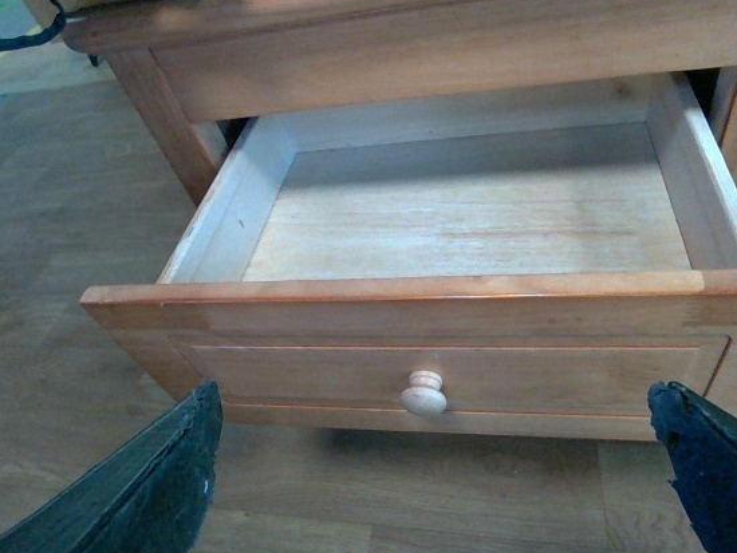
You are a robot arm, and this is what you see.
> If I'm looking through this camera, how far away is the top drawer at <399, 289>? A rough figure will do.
Roughly 251 mm
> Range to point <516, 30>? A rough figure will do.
Roughly 311 mm
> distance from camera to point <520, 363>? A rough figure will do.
Roughly 272 mm
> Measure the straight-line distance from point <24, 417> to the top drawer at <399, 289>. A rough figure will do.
Roughly 799 mm
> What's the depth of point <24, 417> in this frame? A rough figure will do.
Roughly 812 mm
